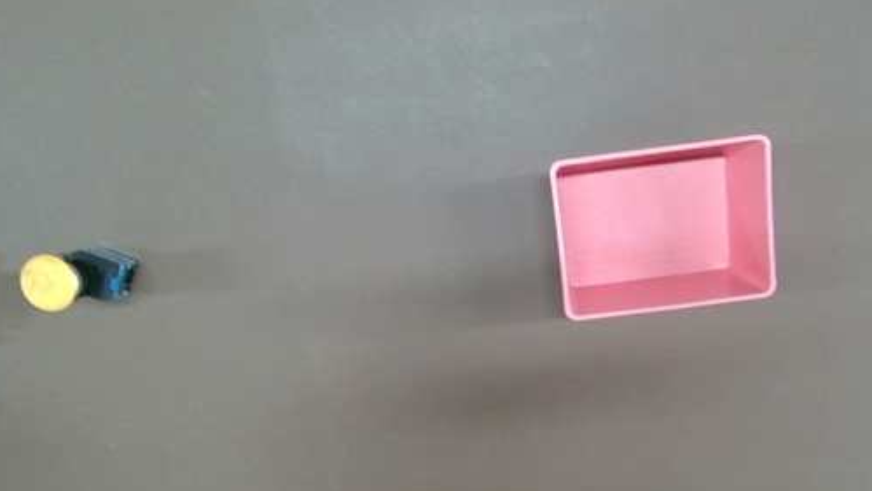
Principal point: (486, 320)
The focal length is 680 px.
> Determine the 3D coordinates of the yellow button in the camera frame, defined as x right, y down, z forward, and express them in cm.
(-29.8, -2.9, 45.7)
